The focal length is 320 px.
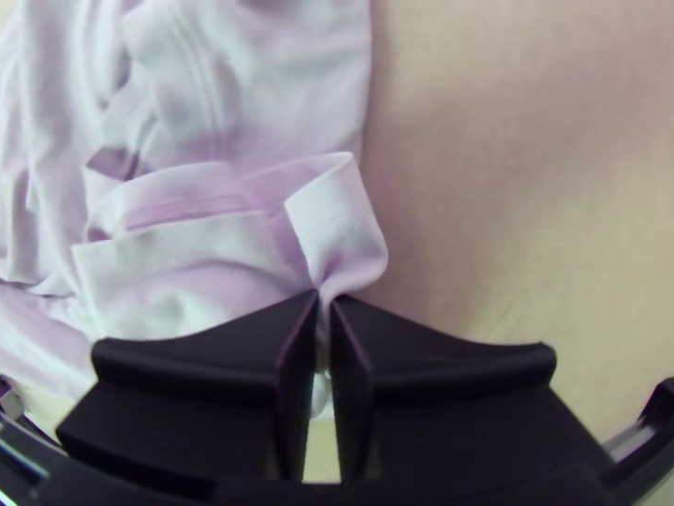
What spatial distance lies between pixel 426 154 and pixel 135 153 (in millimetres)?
122

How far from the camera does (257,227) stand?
108mm

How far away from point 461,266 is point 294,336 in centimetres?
9.8

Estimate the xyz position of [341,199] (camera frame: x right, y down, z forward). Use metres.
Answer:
(0.001, -0.017, 0.101)

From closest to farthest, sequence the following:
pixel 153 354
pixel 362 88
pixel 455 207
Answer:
pixel 153 354 → pixel 362 88 → pixel 455 207

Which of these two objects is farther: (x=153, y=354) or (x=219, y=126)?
(x=219, y=126)

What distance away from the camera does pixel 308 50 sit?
9.5 cm

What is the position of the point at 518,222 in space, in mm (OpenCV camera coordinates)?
(80, -11, 126)

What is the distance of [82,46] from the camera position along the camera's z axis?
0.091 m

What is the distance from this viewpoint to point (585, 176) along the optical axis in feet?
0.377

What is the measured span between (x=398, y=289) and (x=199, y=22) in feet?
0.445

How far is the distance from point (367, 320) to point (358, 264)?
0.034 m

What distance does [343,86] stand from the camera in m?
0.102

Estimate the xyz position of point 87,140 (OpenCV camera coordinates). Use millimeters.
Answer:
(-120, -50, 113)

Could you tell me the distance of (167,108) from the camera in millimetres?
99

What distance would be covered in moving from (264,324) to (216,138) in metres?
0.075

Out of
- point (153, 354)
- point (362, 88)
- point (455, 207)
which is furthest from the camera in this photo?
point (455, 207)

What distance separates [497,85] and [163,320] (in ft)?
0.559

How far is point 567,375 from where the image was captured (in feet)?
0.507

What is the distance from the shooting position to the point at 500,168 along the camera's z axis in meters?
0.119

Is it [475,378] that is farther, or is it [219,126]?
[219,126]

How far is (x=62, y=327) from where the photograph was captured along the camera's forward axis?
16.8 centimetres

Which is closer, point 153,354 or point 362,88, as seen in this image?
point 153,354
